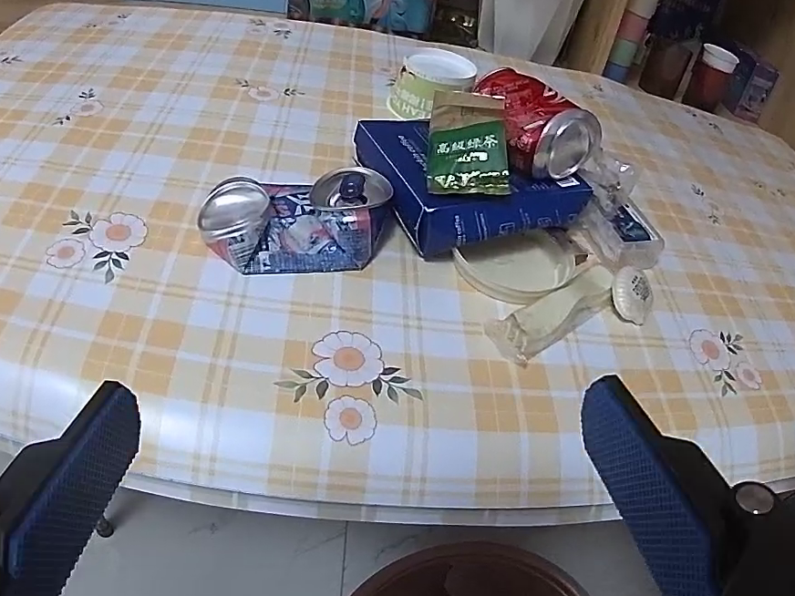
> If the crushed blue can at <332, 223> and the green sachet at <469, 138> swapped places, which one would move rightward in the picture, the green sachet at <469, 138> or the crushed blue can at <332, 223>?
the crushed blue can
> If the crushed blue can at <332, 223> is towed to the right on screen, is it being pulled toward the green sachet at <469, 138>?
yes
